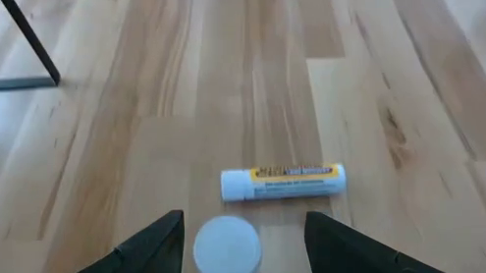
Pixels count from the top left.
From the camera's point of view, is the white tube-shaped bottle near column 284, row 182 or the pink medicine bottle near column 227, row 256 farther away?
the white tube-shaped bottle

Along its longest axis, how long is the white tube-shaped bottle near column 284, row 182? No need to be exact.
roughly 7 cm

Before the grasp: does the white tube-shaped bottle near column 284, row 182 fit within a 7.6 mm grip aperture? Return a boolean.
false

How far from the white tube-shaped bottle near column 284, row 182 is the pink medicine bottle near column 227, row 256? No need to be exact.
roughly 8 cm

